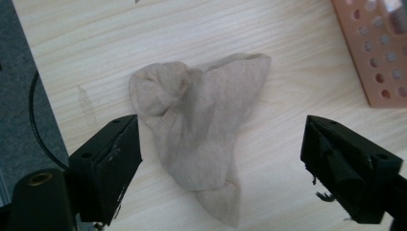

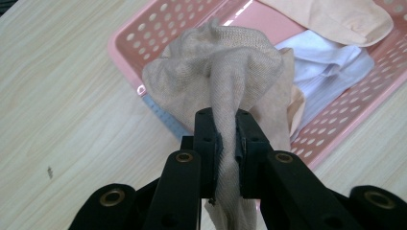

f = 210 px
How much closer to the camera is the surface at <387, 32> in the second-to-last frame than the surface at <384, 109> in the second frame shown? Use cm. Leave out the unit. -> 9.4
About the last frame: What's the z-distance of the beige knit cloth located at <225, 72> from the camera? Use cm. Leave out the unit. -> 10.3
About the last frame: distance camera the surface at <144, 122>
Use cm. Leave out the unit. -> 26.9
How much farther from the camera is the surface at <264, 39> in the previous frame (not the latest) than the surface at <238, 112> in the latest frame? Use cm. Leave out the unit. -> 9.2
